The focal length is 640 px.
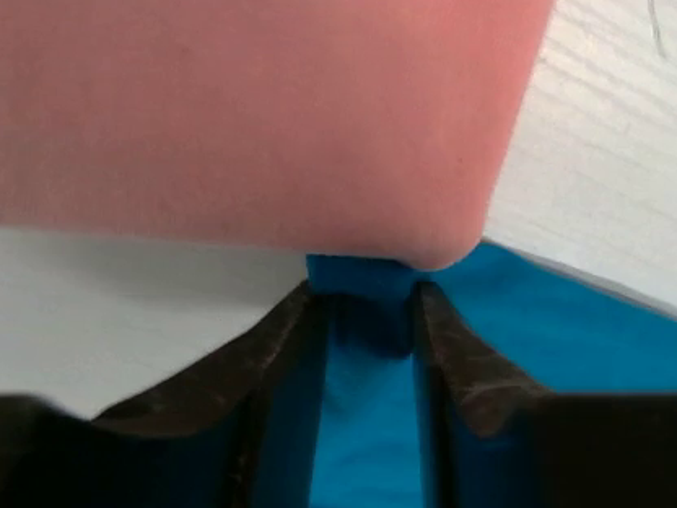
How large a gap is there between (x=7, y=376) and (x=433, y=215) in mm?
113

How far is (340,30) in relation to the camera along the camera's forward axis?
0.09 metres

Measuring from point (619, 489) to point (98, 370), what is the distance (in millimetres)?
147

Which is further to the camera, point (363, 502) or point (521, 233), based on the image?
point (363, 502)

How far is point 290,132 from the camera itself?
97 mm

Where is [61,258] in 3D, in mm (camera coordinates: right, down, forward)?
(-60, 1, 144)

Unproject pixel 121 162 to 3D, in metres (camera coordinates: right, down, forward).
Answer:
(-0.032, -0.014, 0.098)

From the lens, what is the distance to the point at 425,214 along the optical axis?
106 millimetres

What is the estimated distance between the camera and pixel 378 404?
16.5 cm

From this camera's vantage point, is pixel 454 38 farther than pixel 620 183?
No

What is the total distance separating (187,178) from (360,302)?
57mm

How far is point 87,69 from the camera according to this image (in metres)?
0.09

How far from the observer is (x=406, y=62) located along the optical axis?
9.3 centimetres

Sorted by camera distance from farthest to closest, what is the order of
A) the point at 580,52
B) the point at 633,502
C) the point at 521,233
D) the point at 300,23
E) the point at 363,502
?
the point at 363,502
the point at 521,233
the point at 580,52
the point at 300,23
the point at 633,502

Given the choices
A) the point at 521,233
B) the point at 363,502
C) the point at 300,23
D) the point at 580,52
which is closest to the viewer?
the point at 300,23

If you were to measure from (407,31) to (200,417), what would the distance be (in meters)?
0.06

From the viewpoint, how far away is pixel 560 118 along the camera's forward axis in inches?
5.22

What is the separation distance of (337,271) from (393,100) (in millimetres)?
48

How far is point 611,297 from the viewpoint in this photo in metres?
0.16

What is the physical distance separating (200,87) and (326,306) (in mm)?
65

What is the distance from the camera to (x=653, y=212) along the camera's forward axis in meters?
0.14

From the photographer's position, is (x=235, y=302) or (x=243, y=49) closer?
(x=243, y=49)

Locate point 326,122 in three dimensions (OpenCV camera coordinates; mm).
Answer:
(-2, -20, 97)
